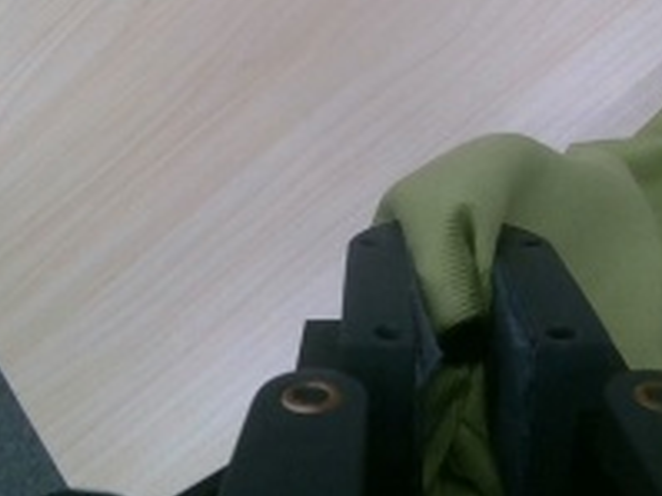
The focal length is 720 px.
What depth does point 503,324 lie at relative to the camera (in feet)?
0.29

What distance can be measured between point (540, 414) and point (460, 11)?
278 millimetres

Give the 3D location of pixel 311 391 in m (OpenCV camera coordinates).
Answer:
(-0.002, 0.015, 0.075)

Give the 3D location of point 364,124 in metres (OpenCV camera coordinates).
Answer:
(0.015, -0.056, 0.325)

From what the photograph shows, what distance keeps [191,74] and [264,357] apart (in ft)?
0.47

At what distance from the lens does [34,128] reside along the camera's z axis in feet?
1.23

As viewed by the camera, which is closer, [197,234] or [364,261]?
[364,261]

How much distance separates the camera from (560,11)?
0.31 meters

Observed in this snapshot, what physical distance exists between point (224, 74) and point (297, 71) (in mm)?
37

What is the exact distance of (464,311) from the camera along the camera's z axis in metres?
0.10

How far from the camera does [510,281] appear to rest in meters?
0.09

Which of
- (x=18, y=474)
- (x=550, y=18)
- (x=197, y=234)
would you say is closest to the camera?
(x=550, y=18)

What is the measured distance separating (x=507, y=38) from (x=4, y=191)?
256 millimetres

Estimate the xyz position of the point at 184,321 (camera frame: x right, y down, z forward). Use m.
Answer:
(-0.065, 0.033, 0.331)

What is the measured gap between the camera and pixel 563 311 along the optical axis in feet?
0.27

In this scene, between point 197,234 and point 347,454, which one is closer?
point 347,454

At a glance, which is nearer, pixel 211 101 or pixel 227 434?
pixel 227 434

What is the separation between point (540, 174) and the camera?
153 mm

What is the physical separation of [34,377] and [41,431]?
0.082ft

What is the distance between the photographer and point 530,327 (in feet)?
0.26

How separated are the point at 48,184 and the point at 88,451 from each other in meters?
0.13

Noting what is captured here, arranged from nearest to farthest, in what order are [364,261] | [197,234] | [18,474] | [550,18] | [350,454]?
[350,454]
[364,261]
[550,18]
[197,234]
[18,474]

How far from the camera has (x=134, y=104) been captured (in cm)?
36.0
